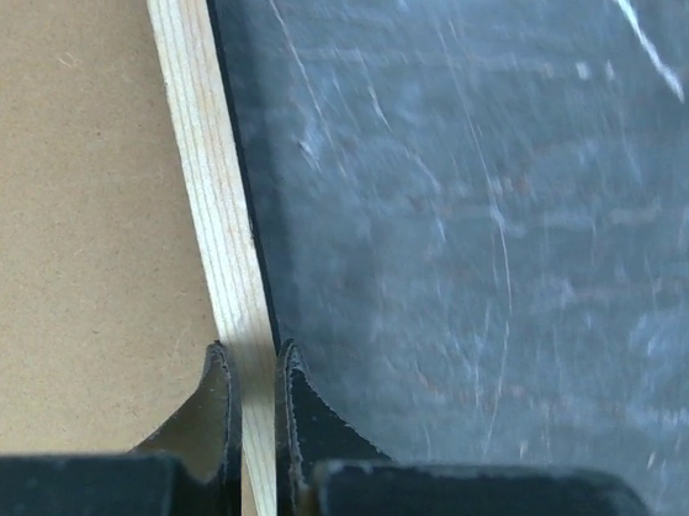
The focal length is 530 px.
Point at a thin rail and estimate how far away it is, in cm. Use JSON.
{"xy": [205, 160], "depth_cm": 13.9}
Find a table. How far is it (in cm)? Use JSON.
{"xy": [512, 245], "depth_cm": 15.5}
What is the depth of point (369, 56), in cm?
14.8
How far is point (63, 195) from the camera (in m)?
0.15
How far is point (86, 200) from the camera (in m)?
0.15
